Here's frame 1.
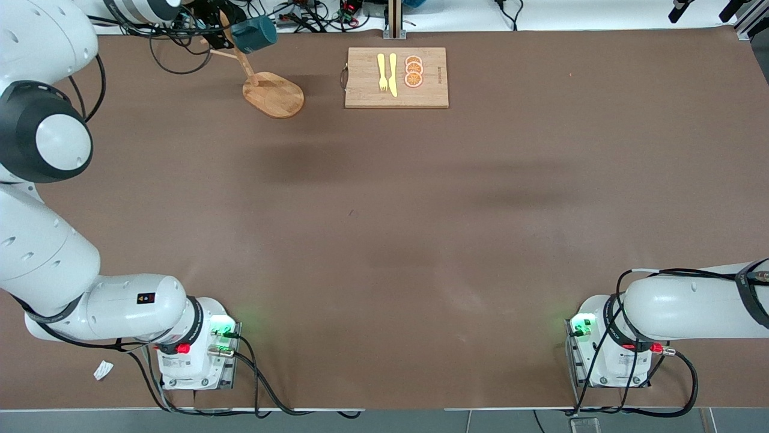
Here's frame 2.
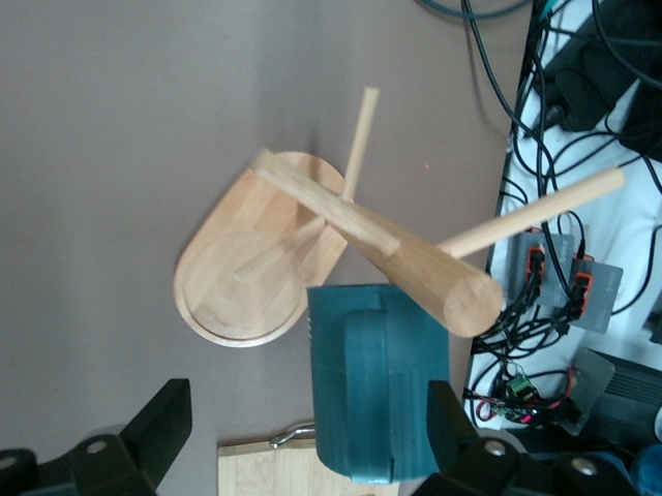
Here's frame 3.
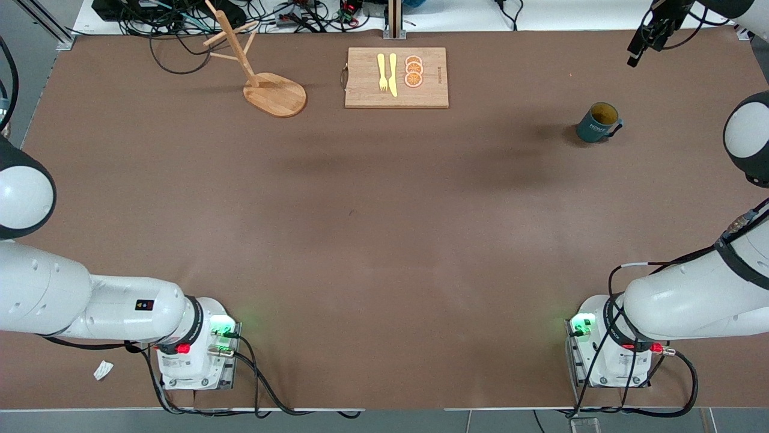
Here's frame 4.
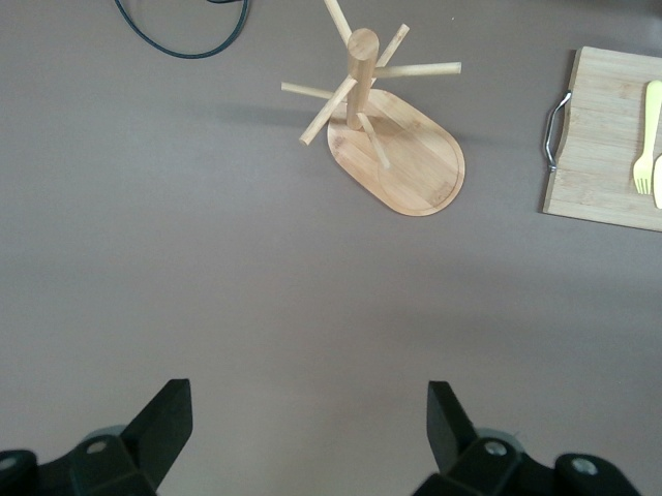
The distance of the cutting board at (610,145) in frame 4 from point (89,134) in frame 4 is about 77.6 cm.
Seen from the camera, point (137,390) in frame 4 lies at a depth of 64.7 cm.
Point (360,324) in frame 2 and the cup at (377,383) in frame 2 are 2.7 cm apart.
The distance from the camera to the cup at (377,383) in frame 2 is 17.7 cm.
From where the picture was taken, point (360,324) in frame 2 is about 17.9 cm away.
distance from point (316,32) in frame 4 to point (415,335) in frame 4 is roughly 48.0 cm
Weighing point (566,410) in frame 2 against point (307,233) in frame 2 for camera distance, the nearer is point (307,233) in frame 2.
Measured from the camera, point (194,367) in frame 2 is 43.3 cm away.
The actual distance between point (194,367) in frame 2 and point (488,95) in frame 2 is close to 43.4 cm.
